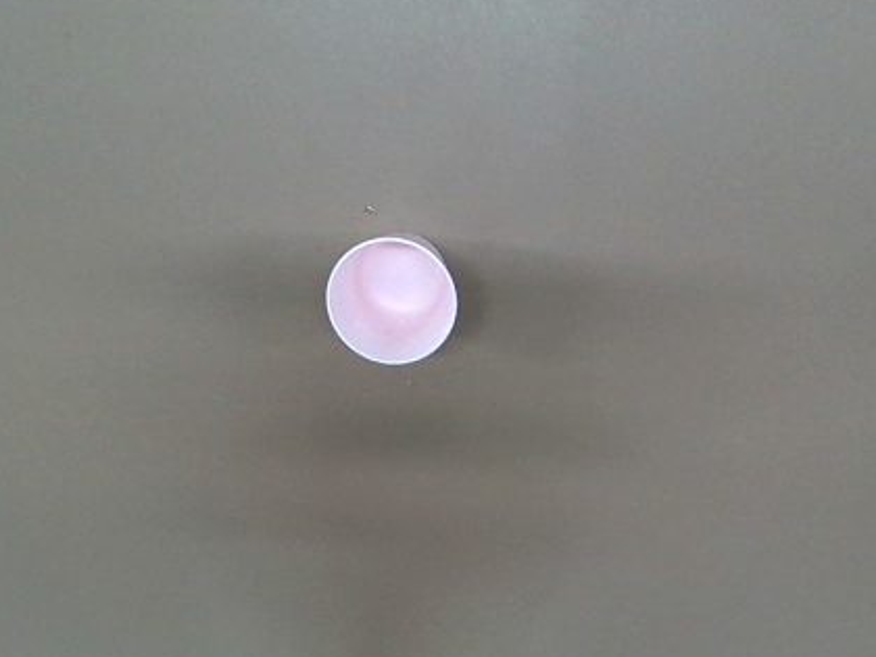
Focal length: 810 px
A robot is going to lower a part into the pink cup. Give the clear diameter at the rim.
6.9 centimeters
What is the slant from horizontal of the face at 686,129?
0 degrees
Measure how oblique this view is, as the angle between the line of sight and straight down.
16 degrees
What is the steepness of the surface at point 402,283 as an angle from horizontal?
3 degrees
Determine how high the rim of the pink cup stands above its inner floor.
7.8 centimeters
